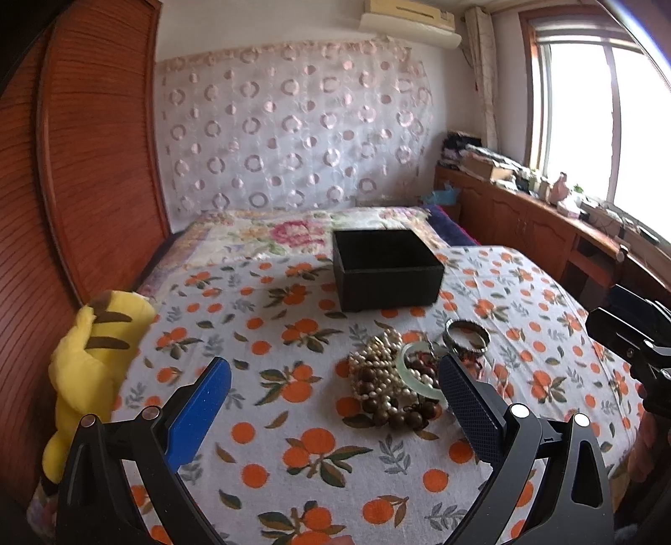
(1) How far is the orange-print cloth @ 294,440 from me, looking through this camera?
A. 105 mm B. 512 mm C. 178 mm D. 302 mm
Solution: C
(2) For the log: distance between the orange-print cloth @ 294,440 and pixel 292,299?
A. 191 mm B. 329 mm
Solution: A
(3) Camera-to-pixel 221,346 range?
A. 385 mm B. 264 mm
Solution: B
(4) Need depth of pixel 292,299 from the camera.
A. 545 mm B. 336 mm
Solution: B
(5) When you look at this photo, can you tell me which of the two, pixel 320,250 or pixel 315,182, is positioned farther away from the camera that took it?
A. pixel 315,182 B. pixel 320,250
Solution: A
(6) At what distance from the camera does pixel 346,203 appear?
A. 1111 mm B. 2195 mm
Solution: B
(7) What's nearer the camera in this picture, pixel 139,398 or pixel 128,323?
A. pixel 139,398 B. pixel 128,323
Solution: A
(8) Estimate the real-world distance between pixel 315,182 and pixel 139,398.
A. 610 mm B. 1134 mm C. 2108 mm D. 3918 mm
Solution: C
